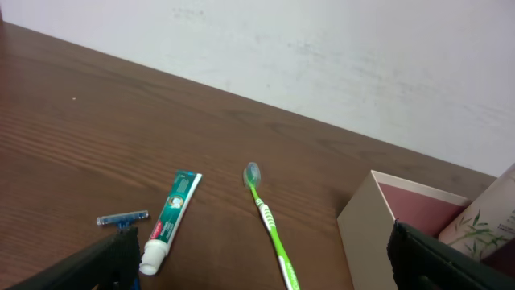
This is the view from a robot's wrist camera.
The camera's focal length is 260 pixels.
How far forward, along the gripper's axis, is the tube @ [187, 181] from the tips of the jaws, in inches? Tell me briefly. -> 7.9in in the pointing direction.
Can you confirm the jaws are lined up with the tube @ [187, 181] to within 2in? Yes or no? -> No.
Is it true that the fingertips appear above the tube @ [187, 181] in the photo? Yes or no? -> No.
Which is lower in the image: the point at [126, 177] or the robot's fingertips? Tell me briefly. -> In the image, the robot's fingertips appear lower than the point at [126, 177].
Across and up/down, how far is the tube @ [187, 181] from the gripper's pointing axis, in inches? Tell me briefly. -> The gripper should go 3.5in left and 4.3in down.
